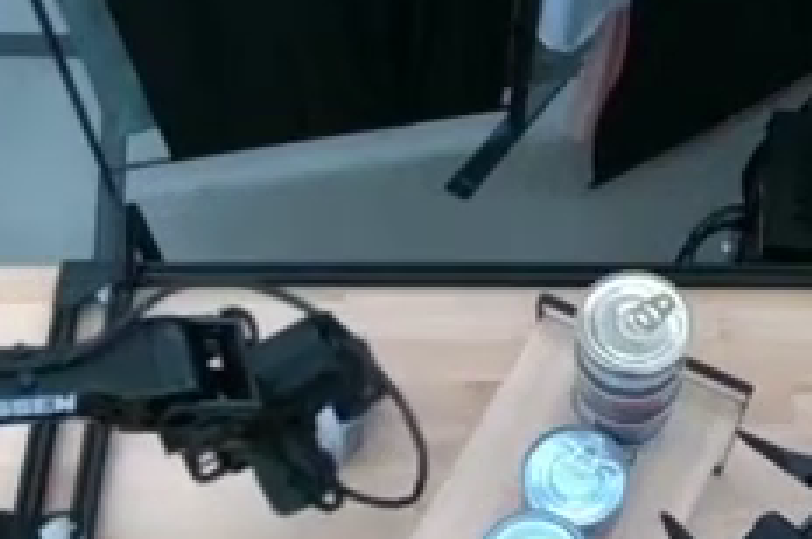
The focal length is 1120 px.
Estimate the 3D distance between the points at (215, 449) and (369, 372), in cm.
14.8
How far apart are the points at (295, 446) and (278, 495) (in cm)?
4.5
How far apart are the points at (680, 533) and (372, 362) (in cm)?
30.0
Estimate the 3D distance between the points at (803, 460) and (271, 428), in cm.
40.0
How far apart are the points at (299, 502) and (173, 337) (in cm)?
19.3
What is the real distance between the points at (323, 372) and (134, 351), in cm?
12.8
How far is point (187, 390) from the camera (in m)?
0.741
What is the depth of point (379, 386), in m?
0.899
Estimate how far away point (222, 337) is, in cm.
79.4
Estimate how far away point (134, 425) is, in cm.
75.6
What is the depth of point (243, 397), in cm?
77.9
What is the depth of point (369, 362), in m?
0.901
